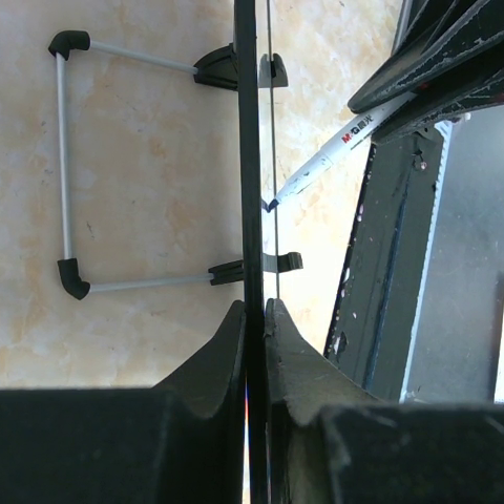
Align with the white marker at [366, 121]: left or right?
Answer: right
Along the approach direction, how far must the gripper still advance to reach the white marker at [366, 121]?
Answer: 83 mm
